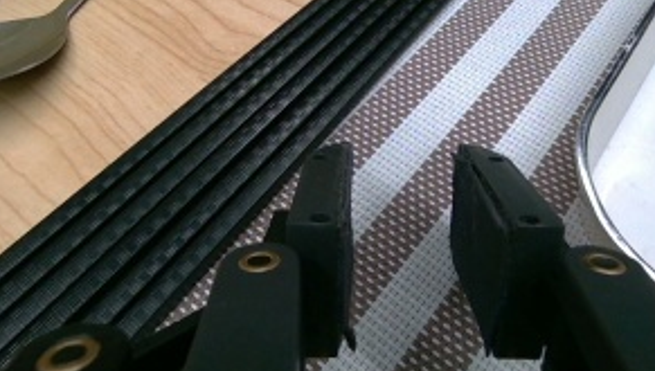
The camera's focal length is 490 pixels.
Can you tell if the spot at (282,14) is closer to the camera than the spot at (408,291)?
A: No
B: Yes
A: No
Tell me which of the spot at (178,109) and the spot at (480,351) is more distant from the lens.
A: the spot at (178,109)
B: the spot at (480,351)
A: the spot at (178,109)
Find how much deeper the spot at (359,68) is than the spot at (300,181) in this image.
A: 0.203 m
B: 0.025 m
C: 0.101 m
D: 0.050 m
D: 0.050 m
Is the spot at (345,219) more distant from the camera than 0.05 m?
A: No
B: Yes
B: Yes
Estimate, in the real 3D scene, the distance from the spot at (178,109) to the spot at (282,14).
A: 0.077 m
B: 0.045 m
B: 0.045 m
